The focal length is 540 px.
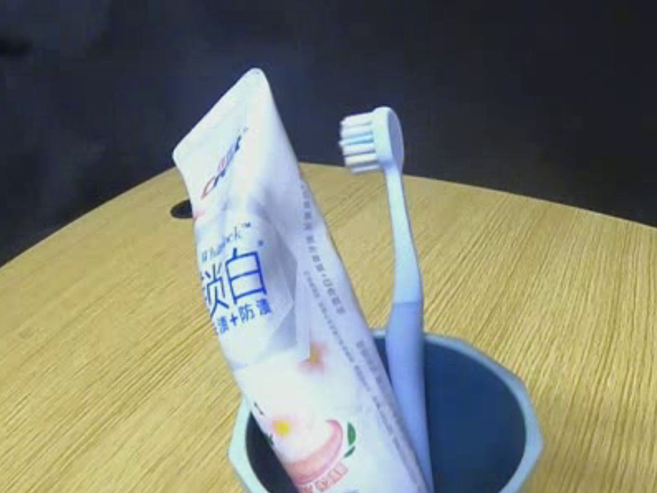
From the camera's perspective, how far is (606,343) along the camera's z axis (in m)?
0.282

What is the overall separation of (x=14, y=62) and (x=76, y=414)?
0.481 meters

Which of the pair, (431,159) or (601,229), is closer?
(601,229)

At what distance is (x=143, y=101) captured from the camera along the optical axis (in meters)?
0.599

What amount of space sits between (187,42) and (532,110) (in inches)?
13.79

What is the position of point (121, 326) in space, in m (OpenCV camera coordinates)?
(-0.149, 0.057, 0.360)

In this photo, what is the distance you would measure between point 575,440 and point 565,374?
0.051 metres

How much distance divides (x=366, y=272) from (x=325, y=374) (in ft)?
0.882

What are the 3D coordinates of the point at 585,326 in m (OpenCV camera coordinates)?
(0.158, 0.049, 0.298)

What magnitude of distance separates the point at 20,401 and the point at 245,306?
28.6 centimetres

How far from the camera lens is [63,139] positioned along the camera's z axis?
23.46 inches

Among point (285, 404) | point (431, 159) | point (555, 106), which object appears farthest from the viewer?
point (431, 159)

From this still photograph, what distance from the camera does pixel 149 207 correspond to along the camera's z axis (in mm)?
558

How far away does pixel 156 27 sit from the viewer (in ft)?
1.683

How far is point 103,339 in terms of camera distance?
35.0 centimetres

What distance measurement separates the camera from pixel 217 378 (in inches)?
11.66

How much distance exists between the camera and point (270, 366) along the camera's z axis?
11.2 centimetres

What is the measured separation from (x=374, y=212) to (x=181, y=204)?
216mm

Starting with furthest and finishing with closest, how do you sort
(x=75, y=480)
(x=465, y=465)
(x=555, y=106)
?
(x=555, y=106)
(x=75, y=480)
(x=465, y=465)

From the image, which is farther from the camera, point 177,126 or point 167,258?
point 177,126

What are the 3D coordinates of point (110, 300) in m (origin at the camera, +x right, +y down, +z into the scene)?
(-0.174, 0.039, 0.399)

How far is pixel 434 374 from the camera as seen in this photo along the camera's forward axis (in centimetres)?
15.0

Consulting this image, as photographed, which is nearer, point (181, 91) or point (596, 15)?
point (596, 15)
